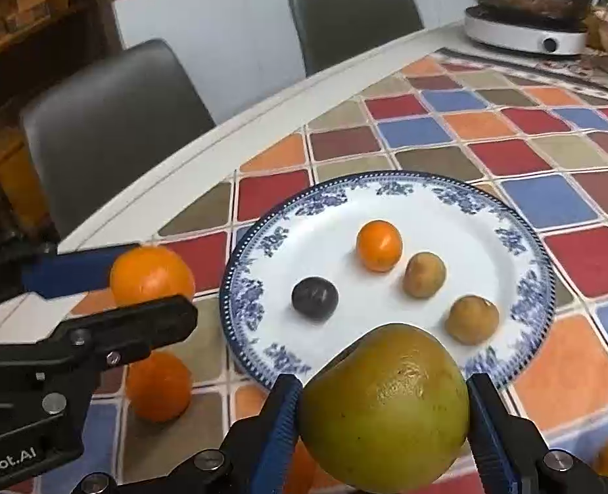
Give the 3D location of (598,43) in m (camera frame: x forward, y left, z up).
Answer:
(0.569, -0.551, 0.424)

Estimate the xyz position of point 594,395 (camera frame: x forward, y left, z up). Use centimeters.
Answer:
(16.9, -15.6, -8.1)

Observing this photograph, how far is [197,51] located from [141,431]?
0.979 metres

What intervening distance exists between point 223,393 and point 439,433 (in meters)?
0.161

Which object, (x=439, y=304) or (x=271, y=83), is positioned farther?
(x=271, y=83)

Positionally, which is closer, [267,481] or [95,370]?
[267,481]

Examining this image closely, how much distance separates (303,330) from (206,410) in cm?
7.7

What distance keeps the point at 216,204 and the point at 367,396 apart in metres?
0.306

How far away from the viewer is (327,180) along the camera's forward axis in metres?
0.339

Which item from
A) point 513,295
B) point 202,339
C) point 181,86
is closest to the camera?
point 513,295

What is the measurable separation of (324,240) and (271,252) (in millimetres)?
40

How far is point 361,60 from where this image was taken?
2.112 feet

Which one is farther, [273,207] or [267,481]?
[273,207]

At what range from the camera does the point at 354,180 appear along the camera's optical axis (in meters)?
0.335

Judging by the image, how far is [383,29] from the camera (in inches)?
34.09

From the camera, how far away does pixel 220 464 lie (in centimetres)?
7.7

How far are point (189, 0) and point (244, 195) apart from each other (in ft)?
2.613

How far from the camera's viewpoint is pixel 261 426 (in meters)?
0.092

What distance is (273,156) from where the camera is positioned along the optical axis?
1.385ft

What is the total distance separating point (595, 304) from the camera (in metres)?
0.211

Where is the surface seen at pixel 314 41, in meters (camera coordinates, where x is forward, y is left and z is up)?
(0.796, -0.006, 0.443)

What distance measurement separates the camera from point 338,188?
1.093 ft

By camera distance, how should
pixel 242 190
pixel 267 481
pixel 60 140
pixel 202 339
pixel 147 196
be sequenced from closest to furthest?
pixel 267 481
pixel 202 339
pixel 242 190
pixel 147 196
pixel 60 140
